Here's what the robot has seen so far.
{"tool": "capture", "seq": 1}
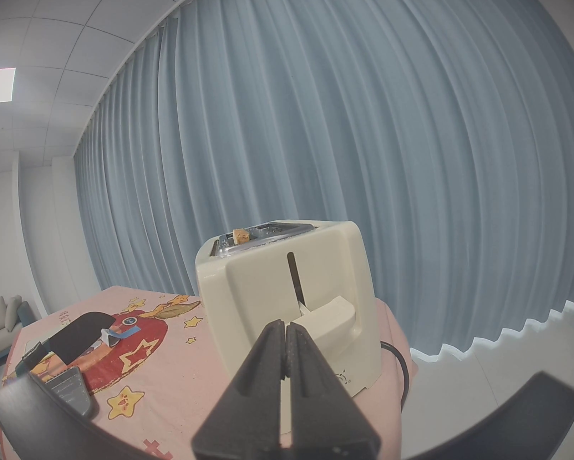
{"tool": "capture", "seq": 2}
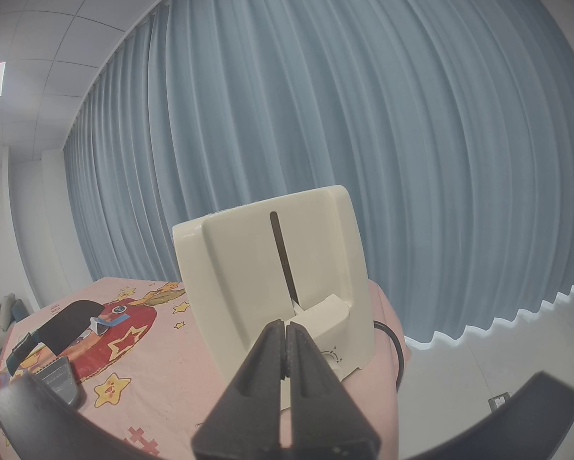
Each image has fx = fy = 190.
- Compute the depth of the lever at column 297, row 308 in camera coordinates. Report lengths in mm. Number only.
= 113
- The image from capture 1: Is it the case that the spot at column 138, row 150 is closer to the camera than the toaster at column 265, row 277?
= nope
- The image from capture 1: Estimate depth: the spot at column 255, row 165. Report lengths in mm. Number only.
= 834
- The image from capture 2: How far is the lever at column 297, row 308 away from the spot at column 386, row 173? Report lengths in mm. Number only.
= 727
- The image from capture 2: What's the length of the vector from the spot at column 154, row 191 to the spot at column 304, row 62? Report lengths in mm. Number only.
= 1123
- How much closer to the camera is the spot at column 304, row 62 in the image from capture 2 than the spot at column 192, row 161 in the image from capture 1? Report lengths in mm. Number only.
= 362
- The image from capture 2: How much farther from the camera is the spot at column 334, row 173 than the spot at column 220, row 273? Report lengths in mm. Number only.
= 618
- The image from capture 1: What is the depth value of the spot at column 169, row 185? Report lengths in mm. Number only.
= 1036
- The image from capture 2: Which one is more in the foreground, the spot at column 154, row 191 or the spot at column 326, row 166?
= spot at column 326, row 166
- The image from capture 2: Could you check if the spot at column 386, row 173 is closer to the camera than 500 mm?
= nope
